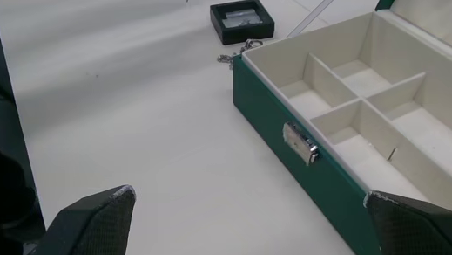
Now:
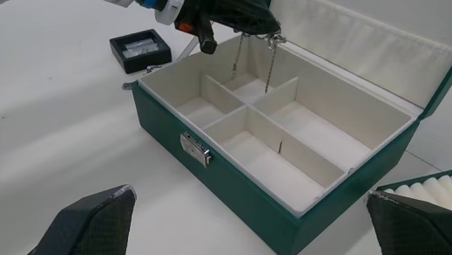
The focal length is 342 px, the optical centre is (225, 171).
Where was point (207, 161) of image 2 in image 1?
[312, 159]
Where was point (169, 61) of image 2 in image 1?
[271, 36]
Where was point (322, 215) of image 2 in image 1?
hidden
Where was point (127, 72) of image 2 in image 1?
[224, 43]
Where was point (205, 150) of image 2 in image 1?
[313, 146]
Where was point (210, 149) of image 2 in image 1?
[317, 145]
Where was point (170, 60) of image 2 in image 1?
[272, 35]
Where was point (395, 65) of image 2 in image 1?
out of view
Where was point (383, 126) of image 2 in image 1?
out of view
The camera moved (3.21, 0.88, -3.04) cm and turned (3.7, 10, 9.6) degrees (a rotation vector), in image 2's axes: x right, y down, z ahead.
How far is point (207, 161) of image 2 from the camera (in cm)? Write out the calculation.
Same point in image 1: (312, 159)
Lens distortion: small
With the camera's turn undone = (312, 159) rotated by (-3.7, -10, -9.6) degrees = (249, 172)
Disparity in x = 249 - 207 = 42 px
Pixels from centre = 249 - 225 = 24 px
Depth = (focal length × move right - pixels from centre × move ahead) / disparity = (342 × 3.21 - 24 × (-3.04)) / 42 = (1097.82 - (-72.96)) / 42 = 1170.78 / 42 = 27.9 cm
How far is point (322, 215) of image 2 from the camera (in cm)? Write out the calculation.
Same point in image 1: hidden, so can't triangulate
Depth by eye ≈ 25.1 cm
